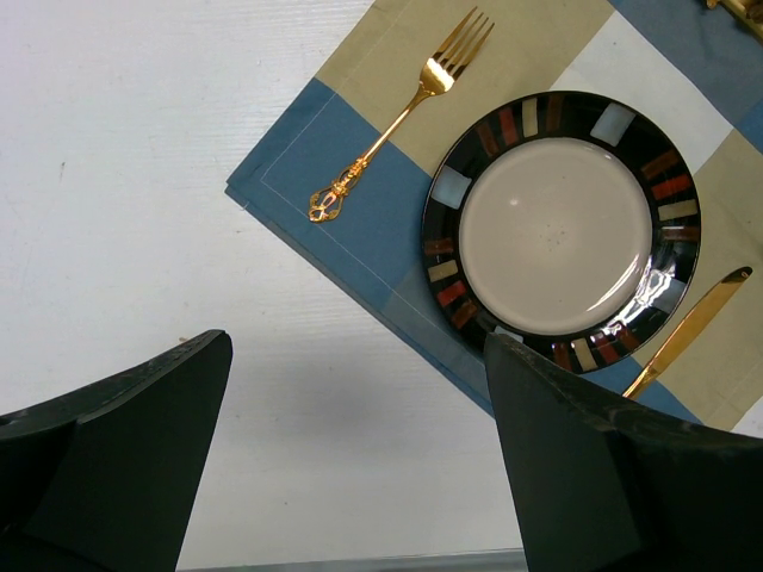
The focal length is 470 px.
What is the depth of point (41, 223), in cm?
37.5
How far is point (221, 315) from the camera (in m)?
0.39
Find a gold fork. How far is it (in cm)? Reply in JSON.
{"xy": [439, 78], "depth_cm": 37.1}
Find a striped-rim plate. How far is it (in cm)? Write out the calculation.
Position in the image: (554, 232)
Edges: (426, 202), (698, 254)
Size in the image = √((698 - 426)² + (254 - 202)²) = 277 px
Real size ≈ 22.2 cm
Distance from the camera = focal length × real size / size in the image = 470 × 22.2 / 277 = 37.7 cm
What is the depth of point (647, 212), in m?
0.38
